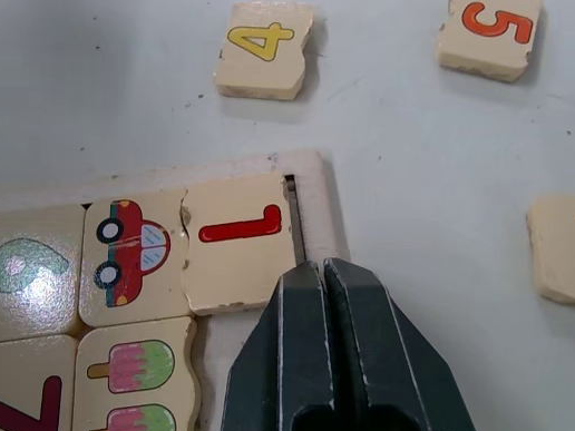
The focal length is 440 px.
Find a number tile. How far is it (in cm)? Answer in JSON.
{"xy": [262, 62], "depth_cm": 13.6}
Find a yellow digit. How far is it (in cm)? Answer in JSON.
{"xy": [242, 37], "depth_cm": 14.1}
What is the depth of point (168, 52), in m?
0.146
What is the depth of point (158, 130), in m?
0.134
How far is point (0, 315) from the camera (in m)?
0.109
